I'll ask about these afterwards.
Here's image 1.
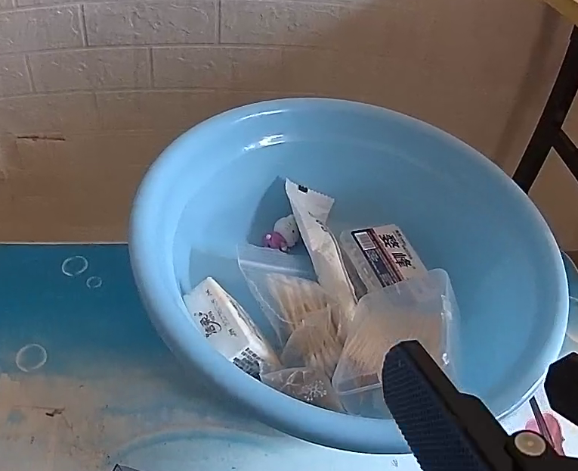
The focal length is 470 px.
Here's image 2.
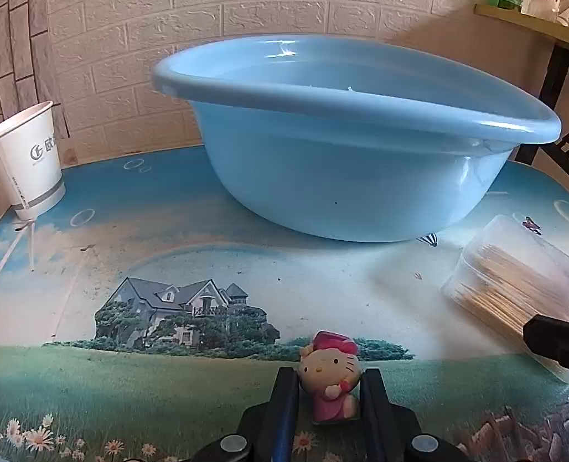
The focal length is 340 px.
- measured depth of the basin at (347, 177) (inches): 5.7
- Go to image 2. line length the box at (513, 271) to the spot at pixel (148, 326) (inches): 7.8
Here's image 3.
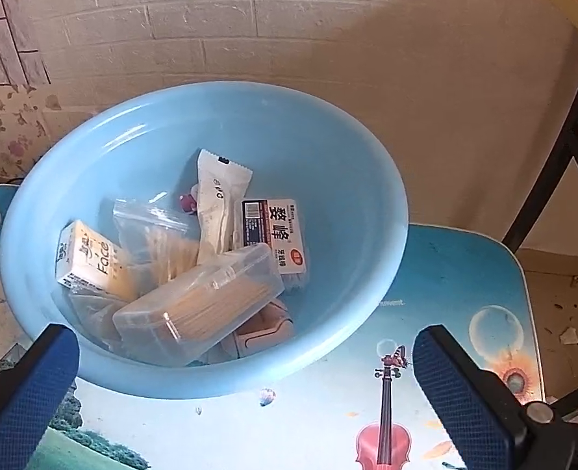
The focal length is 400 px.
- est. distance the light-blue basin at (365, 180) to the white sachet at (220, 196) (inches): 4.8
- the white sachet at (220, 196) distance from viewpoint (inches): 12.4
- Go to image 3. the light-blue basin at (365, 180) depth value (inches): 10.1
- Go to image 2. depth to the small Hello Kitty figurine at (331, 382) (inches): 4.1
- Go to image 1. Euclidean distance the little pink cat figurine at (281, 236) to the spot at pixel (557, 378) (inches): 9.5
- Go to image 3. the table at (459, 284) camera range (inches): 11.8
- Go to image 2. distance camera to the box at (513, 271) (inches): 6.4
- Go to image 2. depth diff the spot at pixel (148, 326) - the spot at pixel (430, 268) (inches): -1.1
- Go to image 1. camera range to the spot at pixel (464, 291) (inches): 12.5
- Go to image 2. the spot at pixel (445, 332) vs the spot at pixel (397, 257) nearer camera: spot at pixel (445, 332)
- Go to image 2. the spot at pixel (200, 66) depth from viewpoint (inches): 8.7
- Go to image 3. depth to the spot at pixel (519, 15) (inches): 19.2
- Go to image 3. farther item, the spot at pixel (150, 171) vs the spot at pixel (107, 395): spot at pixel (150, 171)
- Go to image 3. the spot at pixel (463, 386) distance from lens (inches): 3.1
